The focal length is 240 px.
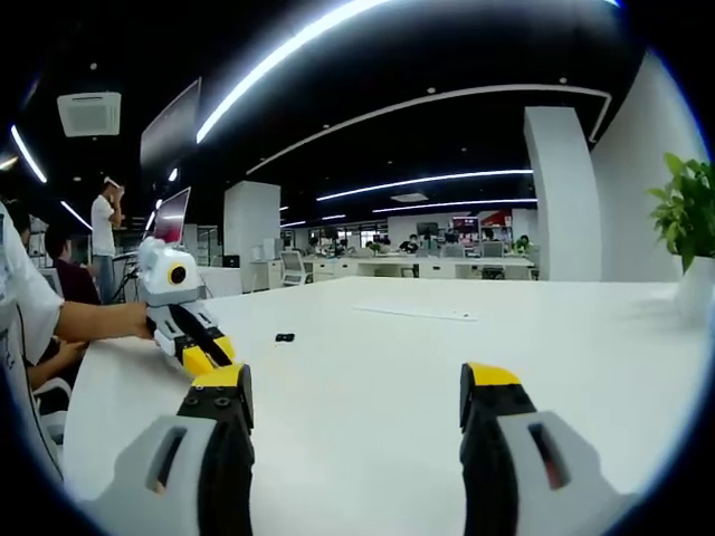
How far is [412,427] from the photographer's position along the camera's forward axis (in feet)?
0.497

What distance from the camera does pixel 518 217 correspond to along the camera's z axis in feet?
14.140

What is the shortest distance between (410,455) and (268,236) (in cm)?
526.6

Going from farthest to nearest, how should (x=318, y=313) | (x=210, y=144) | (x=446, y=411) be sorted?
(x=210, y=144), (x=318, y=313), (x=446, y=411)

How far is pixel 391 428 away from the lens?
6.01 inches

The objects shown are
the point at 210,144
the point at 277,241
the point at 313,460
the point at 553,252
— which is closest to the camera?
the point at 313,460

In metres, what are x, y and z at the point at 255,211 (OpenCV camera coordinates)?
(-2.212, -1.215, 4.717)

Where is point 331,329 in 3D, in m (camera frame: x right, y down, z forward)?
(-0.045, 0.110, 0.402)

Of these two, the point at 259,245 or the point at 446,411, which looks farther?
the point at 259,245

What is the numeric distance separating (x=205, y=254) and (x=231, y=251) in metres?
0.787

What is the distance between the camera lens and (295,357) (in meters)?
0.289

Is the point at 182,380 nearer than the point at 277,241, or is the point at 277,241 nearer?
the point at 182,380

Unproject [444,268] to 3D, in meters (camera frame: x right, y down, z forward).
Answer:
(0.946, 0.015, 2.433)

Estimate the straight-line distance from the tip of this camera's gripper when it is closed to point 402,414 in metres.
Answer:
0.086

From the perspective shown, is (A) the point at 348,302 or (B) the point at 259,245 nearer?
(A) the point at 348,302

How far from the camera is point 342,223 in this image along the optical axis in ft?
17.408

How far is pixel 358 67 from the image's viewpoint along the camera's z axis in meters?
1.815

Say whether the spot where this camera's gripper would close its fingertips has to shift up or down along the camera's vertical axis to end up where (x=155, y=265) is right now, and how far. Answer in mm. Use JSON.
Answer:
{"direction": "up", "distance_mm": 58}

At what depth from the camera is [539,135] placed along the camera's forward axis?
1.792m

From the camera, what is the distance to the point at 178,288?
0.234m

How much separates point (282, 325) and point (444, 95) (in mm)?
2950

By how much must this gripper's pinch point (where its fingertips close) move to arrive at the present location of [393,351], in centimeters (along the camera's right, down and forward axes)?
(3.9, 5.9, 17.6)

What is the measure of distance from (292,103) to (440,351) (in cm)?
321.5

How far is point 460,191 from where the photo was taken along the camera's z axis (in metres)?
4.667

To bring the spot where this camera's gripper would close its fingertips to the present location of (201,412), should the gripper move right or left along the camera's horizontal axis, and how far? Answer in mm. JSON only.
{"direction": "left", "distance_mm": 70}

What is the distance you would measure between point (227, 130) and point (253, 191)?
6.466 feet

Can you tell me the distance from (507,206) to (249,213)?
5.762m
